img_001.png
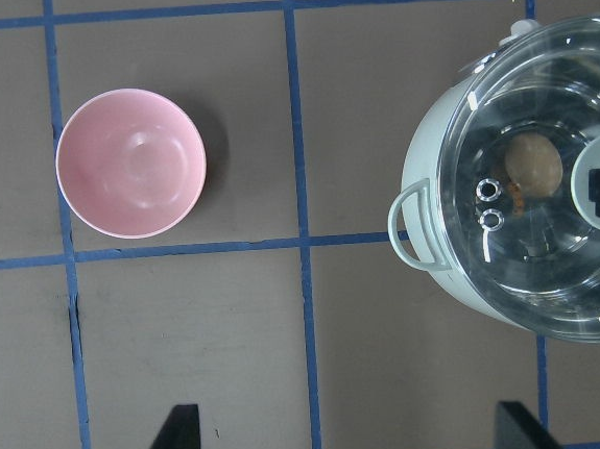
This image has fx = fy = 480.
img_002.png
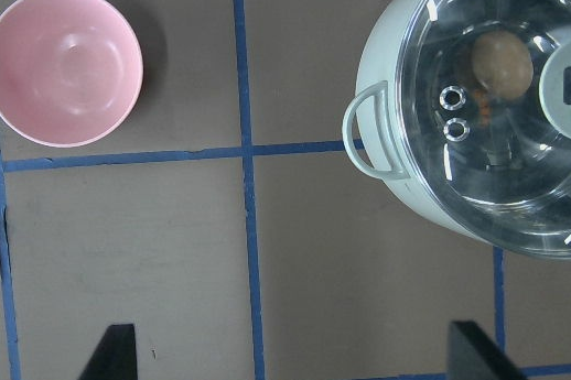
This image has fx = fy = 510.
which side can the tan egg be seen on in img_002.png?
Right.

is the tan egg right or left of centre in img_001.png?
Right.

